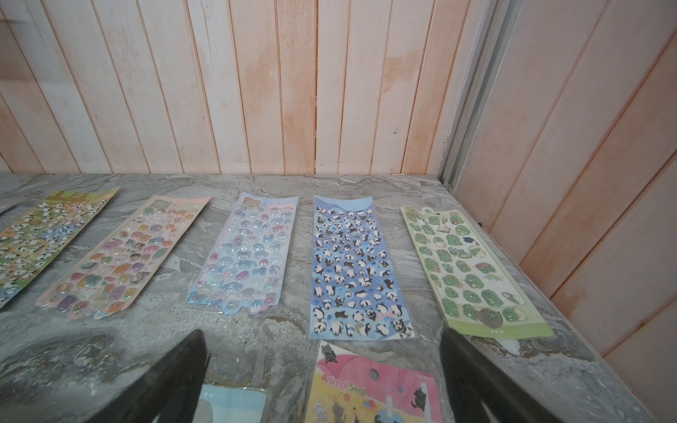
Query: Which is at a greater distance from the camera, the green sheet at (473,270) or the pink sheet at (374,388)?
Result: the green sheet
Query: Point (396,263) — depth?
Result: approx. 0.290 m
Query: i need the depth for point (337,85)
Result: approx. 0.428 m
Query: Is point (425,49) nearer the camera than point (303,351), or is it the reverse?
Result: point (303,351)
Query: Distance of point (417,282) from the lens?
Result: approx. 0.268 m
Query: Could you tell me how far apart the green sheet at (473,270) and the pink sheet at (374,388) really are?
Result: approx. 0.177 m
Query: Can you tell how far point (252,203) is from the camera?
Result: approx. 0.388 m
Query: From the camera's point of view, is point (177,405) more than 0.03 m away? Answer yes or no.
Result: yes
